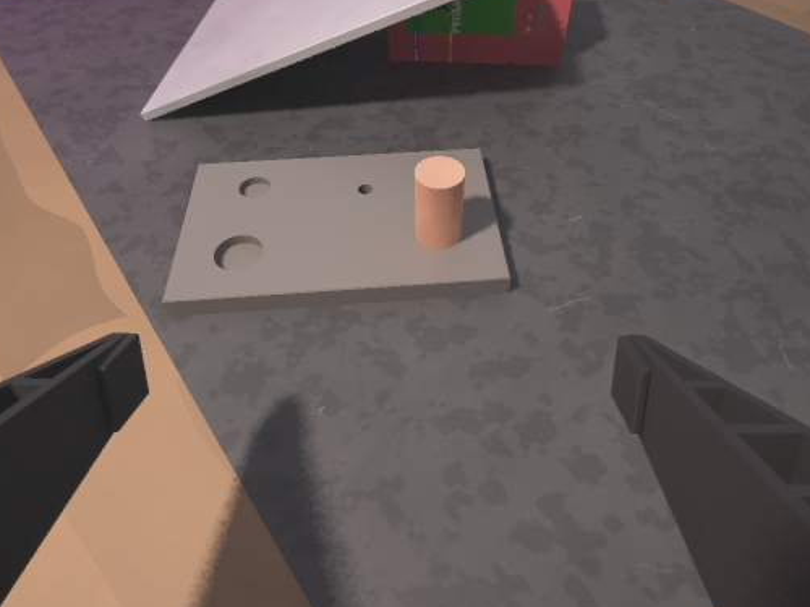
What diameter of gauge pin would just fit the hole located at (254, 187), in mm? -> 12
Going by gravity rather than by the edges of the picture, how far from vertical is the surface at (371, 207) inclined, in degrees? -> 90
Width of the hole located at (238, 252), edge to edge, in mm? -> 17
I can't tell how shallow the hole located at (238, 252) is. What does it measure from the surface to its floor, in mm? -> 4
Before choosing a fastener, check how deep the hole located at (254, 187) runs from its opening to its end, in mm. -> 3
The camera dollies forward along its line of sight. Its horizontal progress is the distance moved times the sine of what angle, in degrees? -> 38
